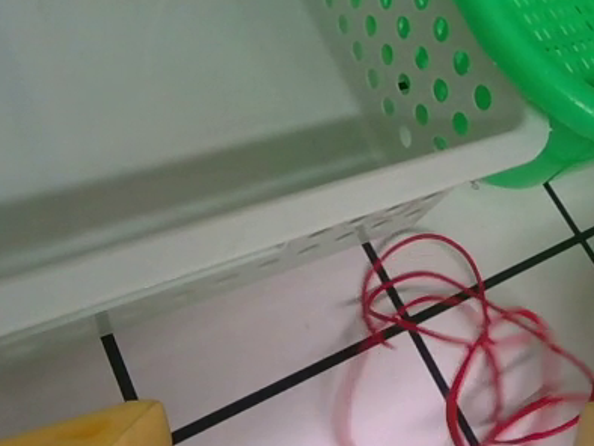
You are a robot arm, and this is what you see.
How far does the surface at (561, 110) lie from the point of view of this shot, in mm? around 163 millimeters
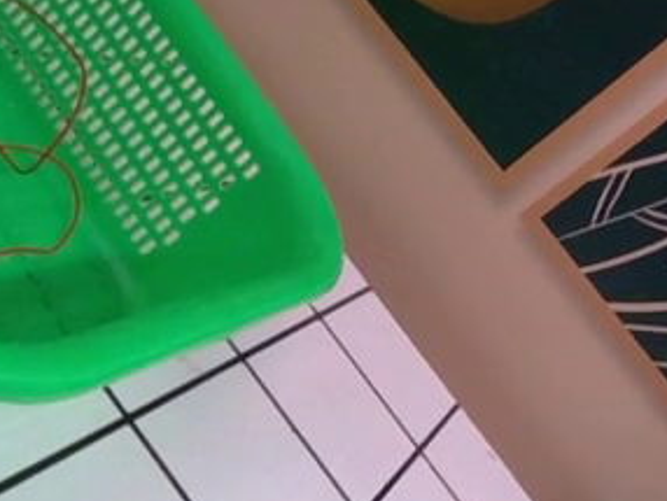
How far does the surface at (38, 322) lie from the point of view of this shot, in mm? around 366 millimeters
